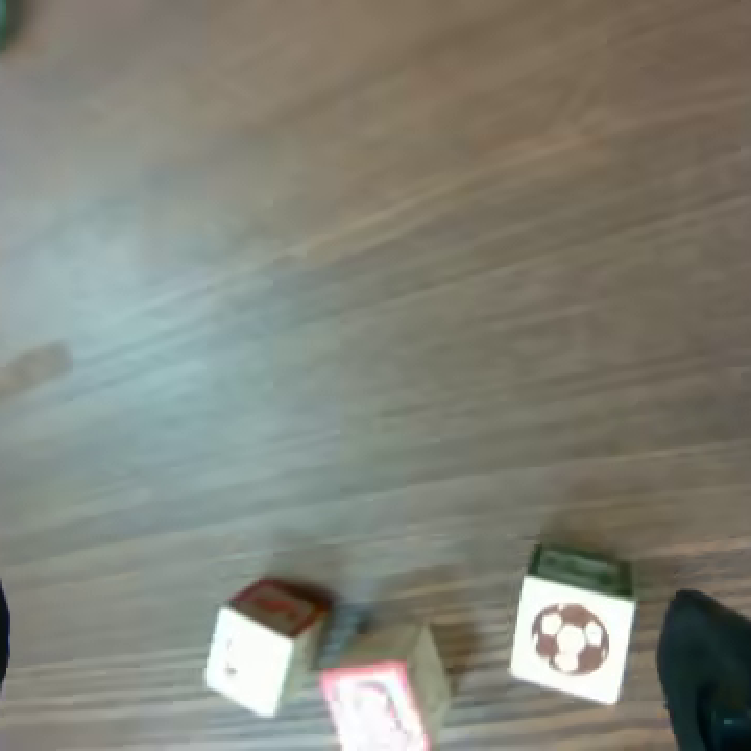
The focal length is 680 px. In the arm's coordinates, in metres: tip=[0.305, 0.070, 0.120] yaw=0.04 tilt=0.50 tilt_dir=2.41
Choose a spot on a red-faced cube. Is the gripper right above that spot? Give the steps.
Red-faced cube: pixel (382, 704)
Where the gripper would land: (487, 450)
Offset right in the picture ≈ -0.025 m
Offset up in the picture ≈ -0.077 m
Picture right, in the arm's axes = (cos(yaw), sin(yaw)) = (cos(0.04), sin(0.04)) = (0.999, 0.040)
Picture up, in the arm's axes = (-sin(yaw), cos(yaw)) = (-0.040, 0.999)
Move = offset right × picture right + offset up × picture up = -0.025 × (0.999, 0.040) + (-0.077) × (-0.040, 0.999) = (-0.022, -0.078) m
New position = tip + move = (0.305, 0.070) + (-0.022, -0.078) = (0.283, -0.008) m
Distance to move = √((-0.022)² + (-0.078)²) = 0.081 m
Lined up (within 0.02 m)? 0.081 ≥ 0.02, so no
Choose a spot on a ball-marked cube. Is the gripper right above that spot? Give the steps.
Ball-marked cube: pixel (572, 633)
Where the gripper would land: (487, 450)
Offset right in the picture ≈ 0.029 m
Offset up in the picture ≈ -0.044 m
Picture right, in the arm's axes = (cos(yaw), sin(yaw)) = (cos(0.04), sin(0.04)) = (0.999, 0.040)
Picture up, in the arm's axes = (-sin(yaw), cos(yaw)) = (-0.040, 0.999)
Move = offset right × picture right + offset up × picture up = 0.029 × (0.999, 0.040) + (-0.044) × (-0.040, 0.999) = (0.031, -0.043) m
New position = tip + move = (0.305, 0.070) + (0.031, -0.043) = (0.336, 0.027) m
Distance to move = √(0.031² + (-0.043)²) = 0.053 m
Lined up (within 0.02 m)? 0.053 ≥ 0.02, so no
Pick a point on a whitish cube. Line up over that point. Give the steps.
Whitish cube: pixel (259, 649)
Where the gripper would land: (487, 450)
Offset right in the picture ≈ -0.069 m
Offset up in the picture ≈ -0.069 m
Picture right, in the arm's axes = (cos(yaw), sin(yaw)) = (cos(0.04), sin(0.04)) = (0.999, 0.040)
Picture up, in the arm's axes = (-sin(yaw), cos(yaw)) = (-0.040, 0.999)
Move = offset right × picture right + offset up × picture up = -0.069 × (0.999, 0.040) + (-0.069) × (-0.040, 0.999) = (-0.066, -0.072) m
New position = tip + move = (0.305, 0.070) + (-0.066, -0.072) = (0.239, -0.002) m
Distance to move = √((-0.066)² + (-0.072)²) = 0.098 m
Already lined up (within 0.02 m)? 0.098 ≥ 0.02, so no
